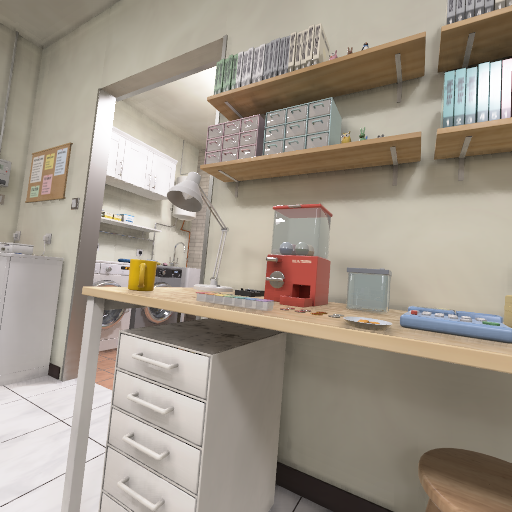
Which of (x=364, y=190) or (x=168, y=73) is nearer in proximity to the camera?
(x=364, y=190)

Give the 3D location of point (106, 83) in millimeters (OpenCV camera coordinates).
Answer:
(-1082, -1249, 2072)

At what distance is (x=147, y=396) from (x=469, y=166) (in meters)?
1.23

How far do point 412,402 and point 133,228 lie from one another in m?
3.37

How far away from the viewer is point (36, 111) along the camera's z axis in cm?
258.7

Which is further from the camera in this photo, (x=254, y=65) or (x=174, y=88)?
(x=174, y=88)

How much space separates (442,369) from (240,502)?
2.452ft

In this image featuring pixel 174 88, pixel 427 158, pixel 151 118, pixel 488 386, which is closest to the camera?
pixel 488 386

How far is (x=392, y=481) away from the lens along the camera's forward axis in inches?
38.00

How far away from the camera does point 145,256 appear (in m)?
3.75

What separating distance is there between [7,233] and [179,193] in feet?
7.58

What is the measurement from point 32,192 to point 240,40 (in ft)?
6.98

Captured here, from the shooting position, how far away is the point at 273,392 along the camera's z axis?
101.1cm

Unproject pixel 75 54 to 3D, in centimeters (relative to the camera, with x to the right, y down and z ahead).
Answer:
(-147.6, -164.8, 234.1)

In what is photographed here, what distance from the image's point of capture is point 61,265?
2084 mm

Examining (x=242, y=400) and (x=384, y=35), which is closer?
(x=242, y=400)

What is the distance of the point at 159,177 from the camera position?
137.41 inches

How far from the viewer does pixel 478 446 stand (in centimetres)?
86.7

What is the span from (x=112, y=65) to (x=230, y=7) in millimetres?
1027

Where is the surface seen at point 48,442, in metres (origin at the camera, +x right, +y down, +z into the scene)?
(-0.938, 0.843, 1.293)

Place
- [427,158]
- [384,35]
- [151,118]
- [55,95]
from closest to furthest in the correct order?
[427,158] → [384,35] → [55,95] → [151,118]

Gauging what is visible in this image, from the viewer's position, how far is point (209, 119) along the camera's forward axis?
362.7cm

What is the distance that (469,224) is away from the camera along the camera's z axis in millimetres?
934
